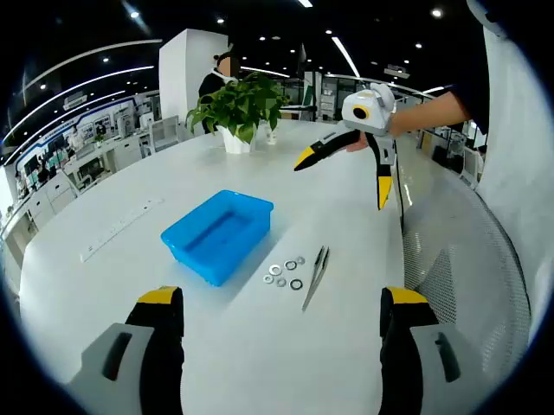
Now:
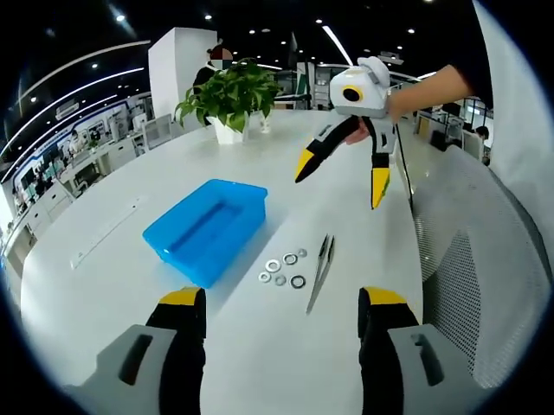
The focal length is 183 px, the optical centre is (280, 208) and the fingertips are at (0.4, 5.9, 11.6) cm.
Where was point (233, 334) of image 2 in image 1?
[239, 326]
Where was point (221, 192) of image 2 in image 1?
[231, 202]
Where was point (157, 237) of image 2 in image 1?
[175, 238]
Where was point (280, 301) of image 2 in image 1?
[280, 300]
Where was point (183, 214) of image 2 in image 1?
[198, 221]
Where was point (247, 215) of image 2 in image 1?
[254, 225]
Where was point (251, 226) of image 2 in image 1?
[257, 234]
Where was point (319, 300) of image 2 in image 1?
[313, 301]
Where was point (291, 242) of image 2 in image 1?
[291, 250]
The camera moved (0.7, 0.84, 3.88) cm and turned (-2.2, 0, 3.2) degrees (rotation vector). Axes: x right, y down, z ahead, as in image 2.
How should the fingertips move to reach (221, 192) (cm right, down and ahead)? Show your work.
Match in image 1: (231, 202)
Lens distortion: small
With the camera's turn undone = (231, 202) rotated by (2.2, 0, -3.2) degrees = (230, 198)
Parallax in x = 230 - 221 = 9 px, too small to triangulate
Depth ≈ 31.9 cm
Right of the camera ≈ -10.8 cm
Down from the camera ≈ -2.9 cm
Offset = (right, down, depth) - fingertips = (-10.8, -2.9, 31.9) - (0.4, 5.9, 11.6) = (-11.2, -8.8, 20.3) cm
Would closing now pinch that exact spot? no
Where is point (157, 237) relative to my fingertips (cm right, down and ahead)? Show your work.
Match in image 1: (175, 238)
Lens distortion: too large to triangulate
Depth ≈ 22.4 cm
Right of the camera ≈ -18.1 cm
Down from the camera ≈ 4.3 cm
Offset = (right, down, depth) - fingertips = (-18.1, 4.3, 22.4) - (0.4, 5.9, 11.6) = (-18.5, -1.6, 10.8) cm
Would closing now pinch that exact spot? no
